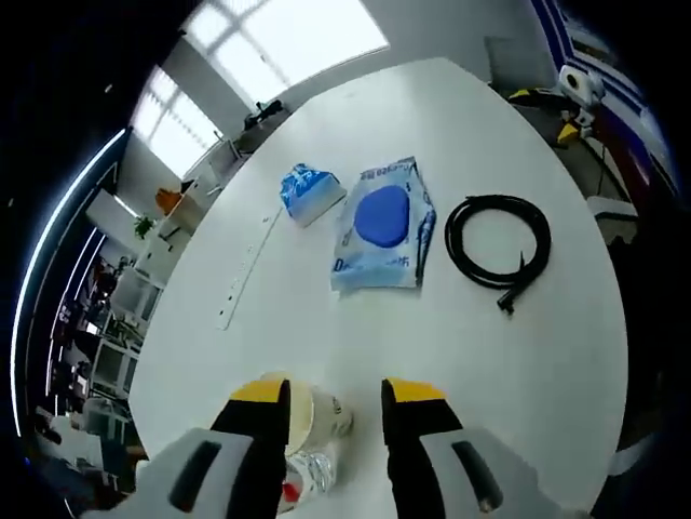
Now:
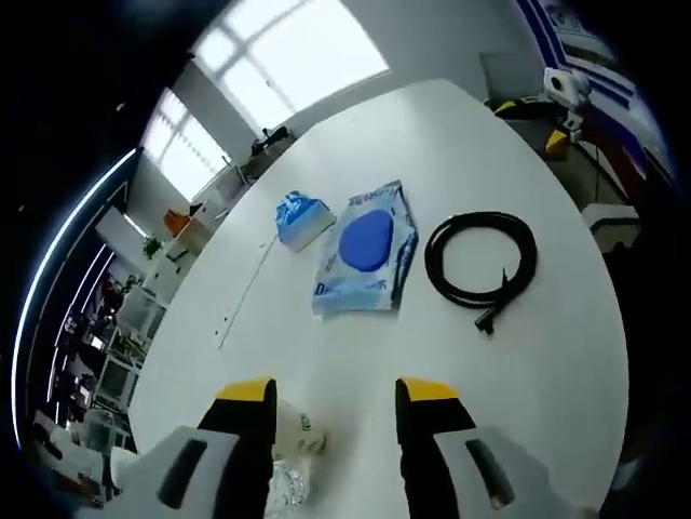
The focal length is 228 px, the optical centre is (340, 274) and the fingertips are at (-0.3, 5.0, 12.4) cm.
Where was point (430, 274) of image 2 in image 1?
[451, 252]
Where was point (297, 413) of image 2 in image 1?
[328, 396]
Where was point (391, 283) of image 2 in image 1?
[414, 260]
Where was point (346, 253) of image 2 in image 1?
[362, 228]
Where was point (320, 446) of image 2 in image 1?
[348, 427]
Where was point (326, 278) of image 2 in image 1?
[344, 253]
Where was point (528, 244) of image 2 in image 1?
[543, 230]
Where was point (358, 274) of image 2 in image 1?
[377, 249]
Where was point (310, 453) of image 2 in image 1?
[338, 435]
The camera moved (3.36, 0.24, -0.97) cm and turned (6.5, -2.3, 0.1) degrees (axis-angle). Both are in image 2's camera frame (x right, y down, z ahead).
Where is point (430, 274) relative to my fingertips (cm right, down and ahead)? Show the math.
Match in image 1: (451, 252)
Lens distortion: too large to triangulate
Estimated depth ~ 23.3 cm
Right of the camera ~ 9.7 cm
Down from the camera ~ 0.0 cm
Offset = (right, down, depth) - fingertips = (9.7, 0.0, 23.3) - (-0.3, 5.0, 12.4) = (10.0, -5.0, 10.9) cm
Would the fingertips close on that exact spot? no
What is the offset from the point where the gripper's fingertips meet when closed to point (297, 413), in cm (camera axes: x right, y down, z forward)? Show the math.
Match in image 1: (328, 396)
Lens distortion: too large to triangulate
Estimated depth ~ 16.7 cm
Right of the camera ~ -3.7 cm
Down from the camera ~ 11.9 cm
Offset = (right, down, depth) - fingertips = (-3.7, 11.9, 16.7) - (-0.3, 5.0, 12.4) = (-3.4, 6.9, 4.3) cm
Would the fingertips close on that exact spot? no
